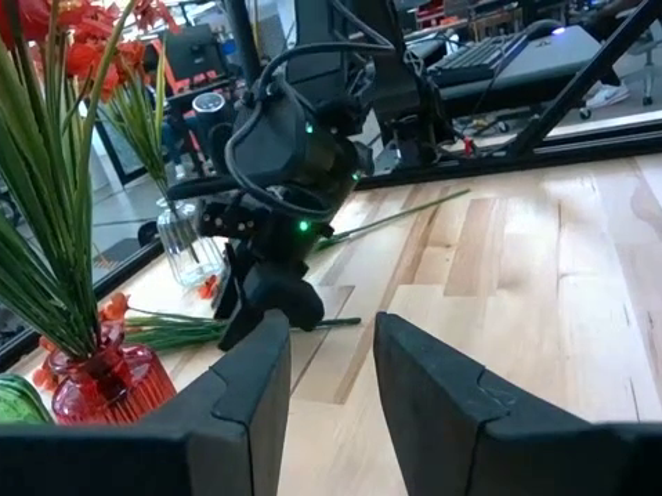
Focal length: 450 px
Is a small leftward camera yaw a good way to centre the red vase? Return JSON.
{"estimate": "yes"}
From the camera's view, does the red vase add to the count of things on the gripper's right side? Return JSON.
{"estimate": "no"}
